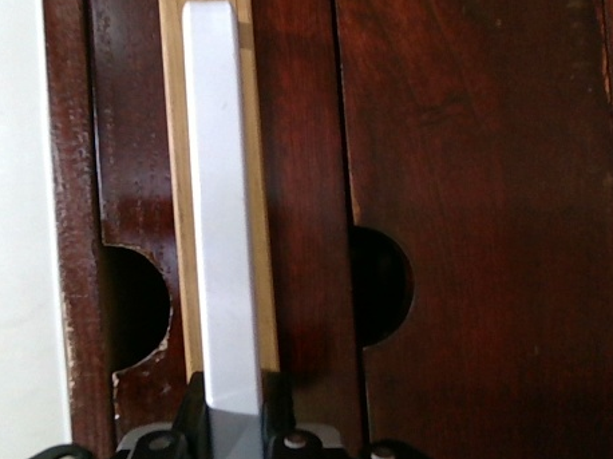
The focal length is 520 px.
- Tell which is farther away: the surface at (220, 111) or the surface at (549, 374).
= surface at (549, 374)
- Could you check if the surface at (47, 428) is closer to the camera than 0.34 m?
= yes
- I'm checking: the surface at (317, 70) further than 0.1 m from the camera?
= yes
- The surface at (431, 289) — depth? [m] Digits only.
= 0.179
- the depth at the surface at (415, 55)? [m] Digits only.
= 0.174
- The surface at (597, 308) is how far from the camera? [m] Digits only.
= 0.188
